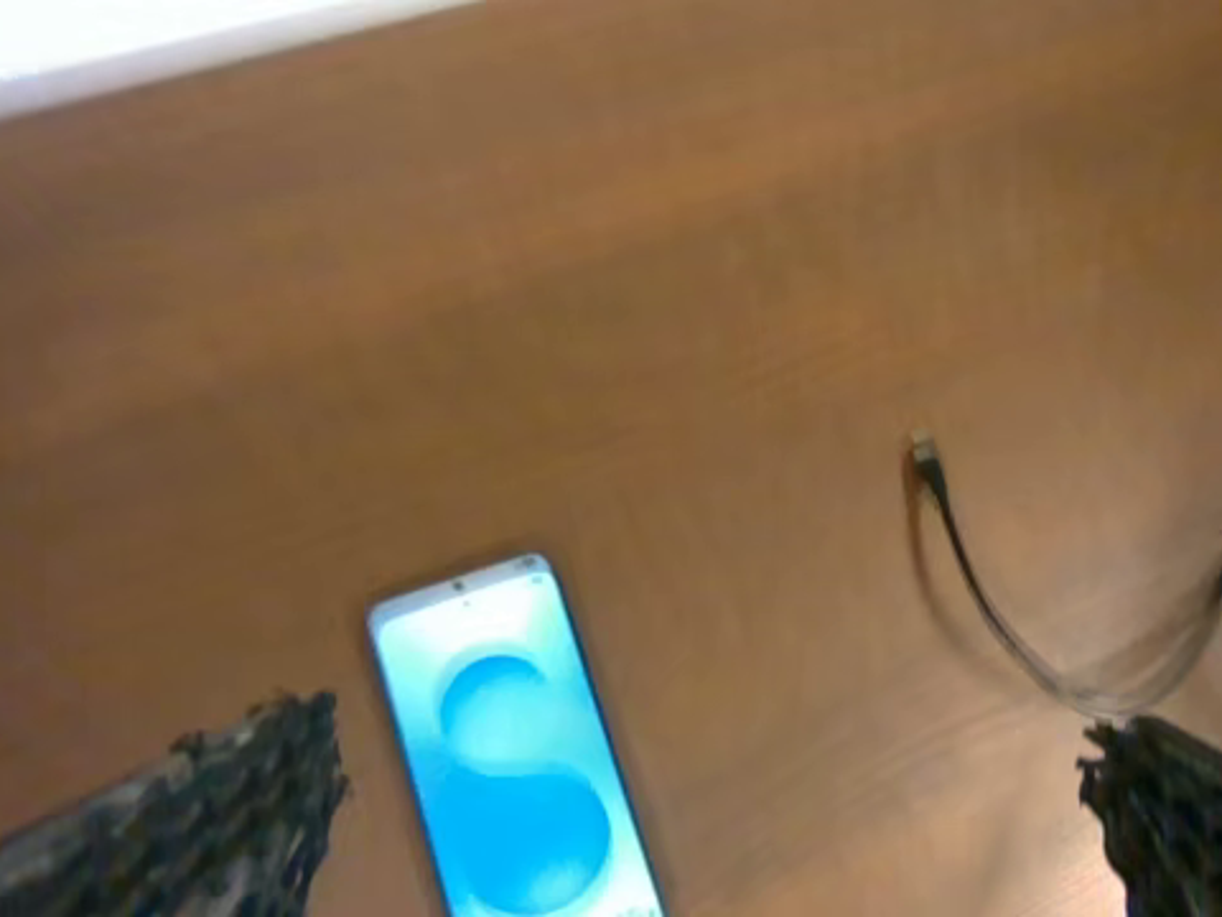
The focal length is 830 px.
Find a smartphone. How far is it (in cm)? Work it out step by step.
Position in the image: (495, 709)
Endpoints: (416, 791), (605, 731)
Span in pixels = √((605 − 416)² + (791 − 731)²) = 198 px
Real span ≈ 7.4 cm
Depth = focal length × real span ÷ span in pixels = 830 × 7.4 ÷ 198 = 31.0 cm
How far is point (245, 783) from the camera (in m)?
0.09
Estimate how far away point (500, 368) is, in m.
0.36
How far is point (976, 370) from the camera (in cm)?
39.7
